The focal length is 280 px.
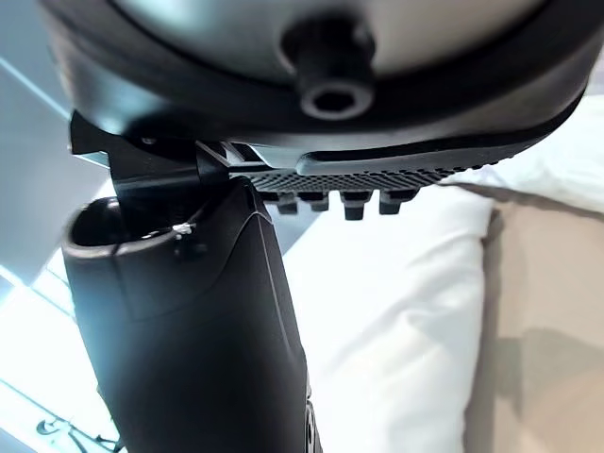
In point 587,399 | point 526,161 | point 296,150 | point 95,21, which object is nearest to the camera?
point 95,21

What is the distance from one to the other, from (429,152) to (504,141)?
0.01 m

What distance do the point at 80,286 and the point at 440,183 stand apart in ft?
1.17

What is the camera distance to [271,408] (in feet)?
0.21

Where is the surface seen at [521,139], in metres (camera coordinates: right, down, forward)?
(0.046, -0.020, 0.061)

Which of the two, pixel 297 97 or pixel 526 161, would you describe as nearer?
pixel 297 97

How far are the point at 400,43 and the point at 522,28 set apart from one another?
0.063ft

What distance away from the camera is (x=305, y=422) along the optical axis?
80 millimetres

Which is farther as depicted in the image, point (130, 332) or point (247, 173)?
point (247, 173)

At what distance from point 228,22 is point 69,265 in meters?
0.05

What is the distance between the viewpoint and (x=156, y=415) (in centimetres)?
5.4

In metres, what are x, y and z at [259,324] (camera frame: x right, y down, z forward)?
(-0.010, 0.020, 0.061)

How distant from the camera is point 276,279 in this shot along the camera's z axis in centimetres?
7.0

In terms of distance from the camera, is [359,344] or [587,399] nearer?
[587,399]

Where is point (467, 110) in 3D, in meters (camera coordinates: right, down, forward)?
(0.029, -0.021, 0.051)

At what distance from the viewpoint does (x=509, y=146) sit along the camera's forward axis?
0.206ft

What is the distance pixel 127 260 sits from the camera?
0.05 m

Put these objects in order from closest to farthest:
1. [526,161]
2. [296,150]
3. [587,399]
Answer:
[296,150], [587,399], [526,161]

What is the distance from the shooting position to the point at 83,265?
0.158ft

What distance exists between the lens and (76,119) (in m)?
0.06

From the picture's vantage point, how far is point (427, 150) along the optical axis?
6.4 cm

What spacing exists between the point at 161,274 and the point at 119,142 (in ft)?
0.10
